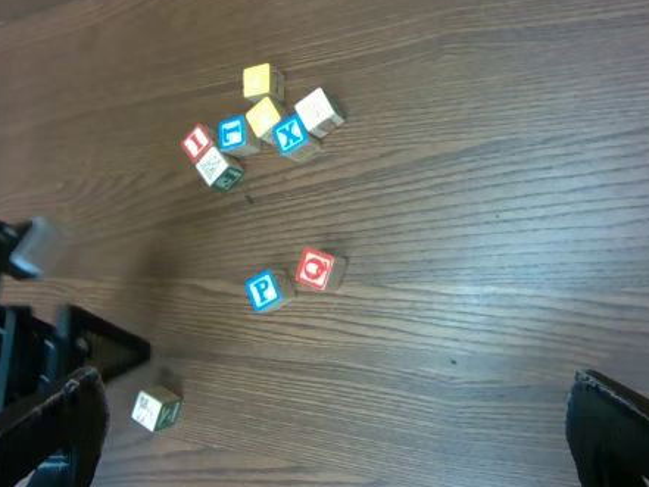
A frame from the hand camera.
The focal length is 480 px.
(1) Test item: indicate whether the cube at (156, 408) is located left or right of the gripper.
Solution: left
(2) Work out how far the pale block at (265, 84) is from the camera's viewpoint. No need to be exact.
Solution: 46 cm
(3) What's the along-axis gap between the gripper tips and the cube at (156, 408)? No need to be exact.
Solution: 27 cm
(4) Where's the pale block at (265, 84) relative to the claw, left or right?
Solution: left
